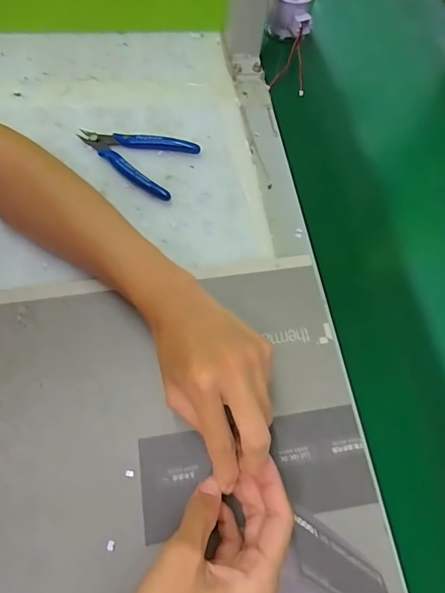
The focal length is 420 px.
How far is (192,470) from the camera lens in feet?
1.020

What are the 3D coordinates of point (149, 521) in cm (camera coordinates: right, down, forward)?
(-5.2, 16.0, 29.5)

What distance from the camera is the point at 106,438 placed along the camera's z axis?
315 millimetres

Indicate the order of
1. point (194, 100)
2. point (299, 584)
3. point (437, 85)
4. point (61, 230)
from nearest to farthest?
point (299, 584) < point (61, 230) < point (194, 100) < point (437, 85)

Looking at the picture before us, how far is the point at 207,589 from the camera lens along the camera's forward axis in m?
0.219

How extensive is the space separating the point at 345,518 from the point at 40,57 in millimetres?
568

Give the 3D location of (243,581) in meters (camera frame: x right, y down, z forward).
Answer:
(0.012, 0.156, 0.227)

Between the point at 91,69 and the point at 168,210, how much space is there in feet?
0.716

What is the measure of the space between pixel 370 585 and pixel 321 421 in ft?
0.362

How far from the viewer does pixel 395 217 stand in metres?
0.640

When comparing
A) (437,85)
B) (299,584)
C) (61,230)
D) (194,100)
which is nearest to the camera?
(299,584)

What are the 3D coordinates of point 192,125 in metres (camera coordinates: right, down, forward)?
(-0.033, -0.190, 0.460)

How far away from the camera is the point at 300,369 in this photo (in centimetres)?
34.1

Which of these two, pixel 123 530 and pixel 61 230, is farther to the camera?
pixel 61 230

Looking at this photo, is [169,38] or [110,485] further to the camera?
[169,38]

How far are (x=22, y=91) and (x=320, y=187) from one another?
1.442 ft

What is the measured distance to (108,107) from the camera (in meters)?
0.459

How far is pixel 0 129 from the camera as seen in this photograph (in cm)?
36.7

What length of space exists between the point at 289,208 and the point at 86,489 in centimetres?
31.3

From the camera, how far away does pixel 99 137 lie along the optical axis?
43.6 centimetres

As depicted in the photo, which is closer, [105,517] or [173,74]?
[105,517]

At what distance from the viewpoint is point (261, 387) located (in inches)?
10.86

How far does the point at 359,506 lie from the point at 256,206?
0.279 meters
